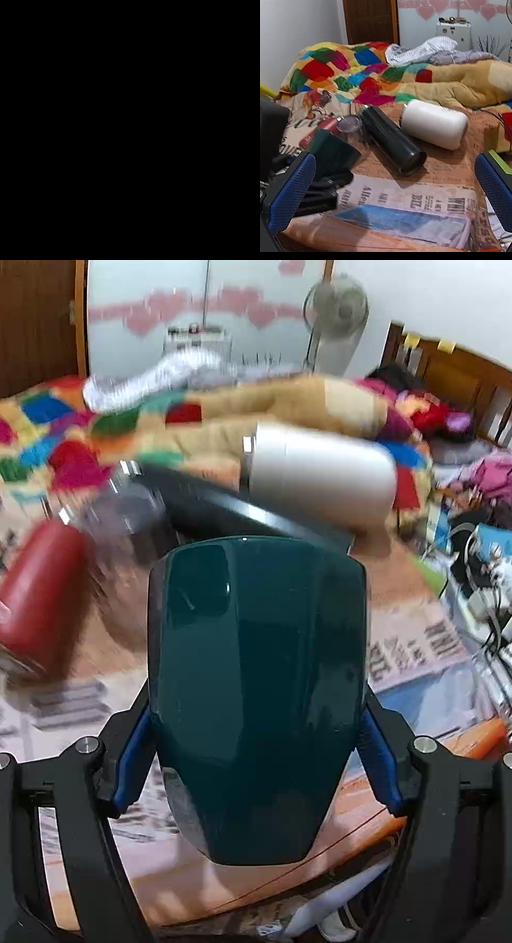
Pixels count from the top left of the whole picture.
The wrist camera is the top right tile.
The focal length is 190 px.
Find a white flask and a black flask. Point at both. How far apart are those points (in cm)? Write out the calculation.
White flask: at (434, 123), depth ≈ 37.6 cm
Black flask: at (393, 140), depth ≈ 36.3 cm
Difference across the image ≈ 9.0 cm
Depth difference = 37.6 − 36.3 = 1.3 cm
Straight-line distance = √(difference across the image² + depth difference²) = √(9.0² + 1.3²) = 9.1 cm
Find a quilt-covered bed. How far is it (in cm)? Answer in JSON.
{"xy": [430, 79], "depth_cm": 84.6}
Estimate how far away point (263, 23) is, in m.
1.318
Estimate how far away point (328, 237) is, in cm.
25.1
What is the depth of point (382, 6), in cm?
262.0
